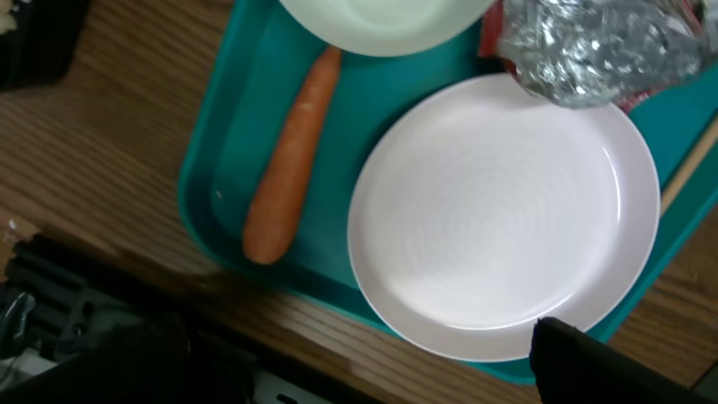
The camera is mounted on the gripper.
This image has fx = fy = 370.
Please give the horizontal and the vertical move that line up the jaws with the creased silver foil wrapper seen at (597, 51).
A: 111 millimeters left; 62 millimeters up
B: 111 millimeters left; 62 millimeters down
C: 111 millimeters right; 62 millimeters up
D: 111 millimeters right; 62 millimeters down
C

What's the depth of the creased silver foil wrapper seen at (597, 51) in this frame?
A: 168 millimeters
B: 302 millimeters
A

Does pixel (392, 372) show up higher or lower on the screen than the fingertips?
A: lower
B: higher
A

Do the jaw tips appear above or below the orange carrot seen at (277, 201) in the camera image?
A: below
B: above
A

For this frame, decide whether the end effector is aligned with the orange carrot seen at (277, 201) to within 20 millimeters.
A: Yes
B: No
B

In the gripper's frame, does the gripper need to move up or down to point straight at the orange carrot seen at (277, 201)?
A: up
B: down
B

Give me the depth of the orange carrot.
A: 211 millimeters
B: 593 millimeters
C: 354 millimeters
A

